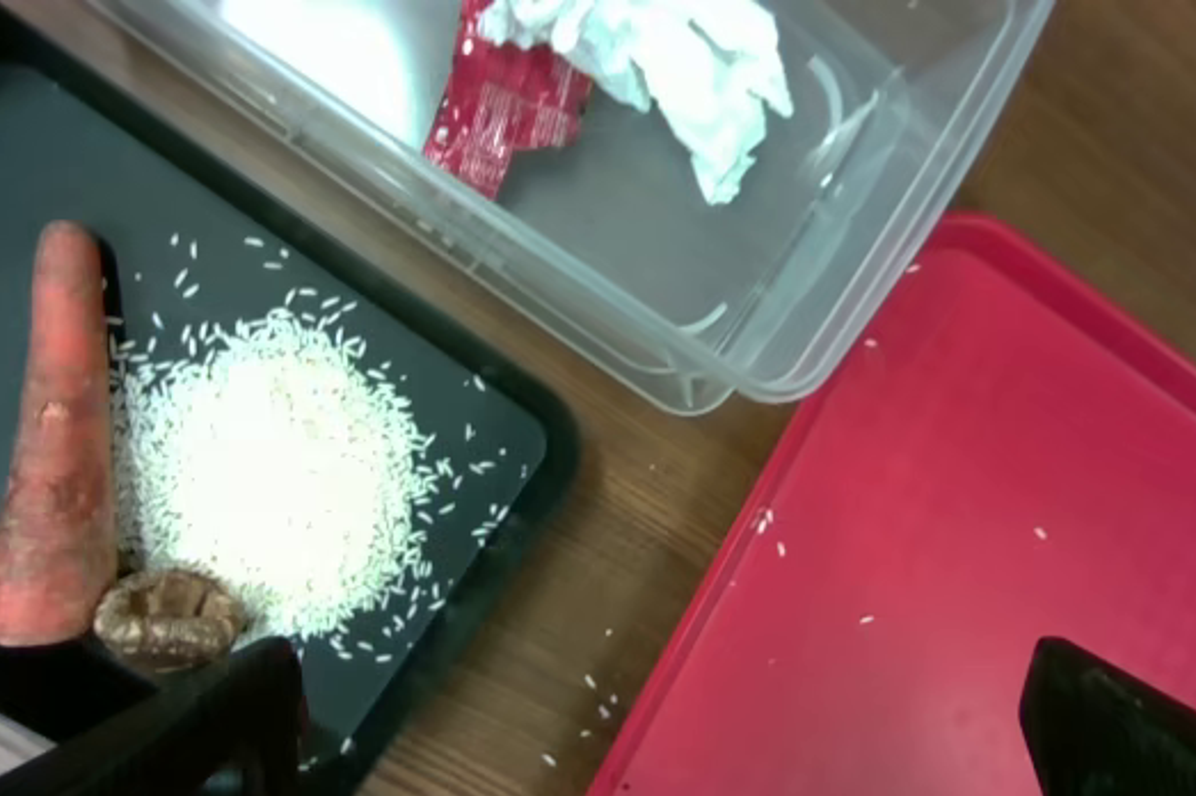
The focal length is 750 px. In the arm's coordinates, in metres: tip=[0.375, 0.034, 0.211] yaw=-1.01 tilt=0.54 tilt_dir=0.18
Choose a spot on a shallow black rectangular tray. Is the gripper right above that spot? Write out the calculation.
Shallow black rectangular tray: at (56, 149)
Spot straight below the gripper: (552, 515)
Offset right in the image: about -0.185 m
Offset up in the image: about 0.135 m
Image right, in the arm's axes = (cos(yaw), sin(yaw)) = (cos(-1.01), sin(-1.01)) = (0.532, -0.847)
Image up, in the arm's axes = (-sin(yaw), cos(yaw)) = (0.847, 0.532)
Move = offset right * image right + offset up * image up = -0.185 * (0.532, -0.847) + 0.135 * (0.847, 0.532) = (0.016, 0.229) m
Goal = tip + move = (0.375, 0.034) + (0.016, 0.229) = (0.391, 0.263) m
Distance to move = sqrt(0.016^2 + 0.229^2) = 0.230 m
Lined up (within 0.02 m)? 0.230 >= 0.02, so no
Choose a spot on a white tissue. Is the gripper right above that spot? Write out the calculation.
White tissue: at (680, 53)
Spot straight below the gripper: (552, 515)
Offset right in the image: about 0.044 m
Offset up in the image: about 0.183 m
Image right, in the arm's axes = (cos(yaw), sin(yaw)) = (cos(-1.01), sin(-1.01)) = (0.532, -0.847)
Image up, in the arm's axes = (-sin(yaw), cos(yaw)) = (0.847, 0.532)
Move = offset right * image right + offset up * image up = 0.044 * (0.532, -0.847) + 0.183 * (0.847, 0.532) = (0.178, 0.060) m
Goal = tip + move = (0.375, 0.034) + (0.178, 0.060) = (0.553, 0.094) m
Distance to move = sqrt(0.178^2 + 0.060^2) = 0.188 m
Lined up (within 0.02 m)? 0.188 >= 0.02, so no
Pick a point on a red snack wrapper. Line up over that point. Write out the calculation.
Red snack wrapper: at (517, 92)
Spot straight below the gripper: (552, 515)
Offset right in the image: about -0.018 m
Offset up in the image: about 0.163 m
Image right, in the arm's axes = (cos(yaw), sin(yaw)) = (cos(-1.01), sin(-1.01)) = (0.532, -0.847)
Image up, in the arm's axes = (-sin(yaw), cos(yaw)) = (0.847, 0.532)
Move = offset right * image right + offset up * image up = -0.018 * (0.532, -0.847) + 0.163 * (0.847, 0.532) = (0.128, 0.102) m
Goal = tip + move = (0.375, 0.034) + (0.128, 0.102) = (0.503, 0.136) m
Distance to move = sqrt(0.128^2 + 0.102^2) = 0.164 m
Already lined up (within 0.02 m)? 0.164 >= 0.02, so no
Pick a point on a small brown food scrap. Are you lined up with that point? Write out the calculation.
Small brown food scrap: at (172, 621)
Spot straight below the gripper: (552, 515)
Offset right in the image: about -0.131 m
Offset up in the image: about -0.034 m
Image right, in the arm's axes = (cos(yaw), sin(yaw)) = (cos(-1.01), sin(-1.01)) = (0.532, -0.847)
Image up, in the arm's axes = (-sin(yaw), cos(yaw)) = (0.847, 0.532)
Move = offset right * image right + offset up * image up = -0.131 * (0.532, -0.847) + (-0.034) * (0.847, 0.532) = (-0.098, 0.093) m
Goal = tip + move = (0.375, 0.034) + (-0.098, 0.093) = (0.277, 0.127) m
Distance to move = sqrt((-0.098)^2 + 0.093^2) = 0.135 m
Lined up (within 0.02 m)? 0.135 >= 0.02, so no
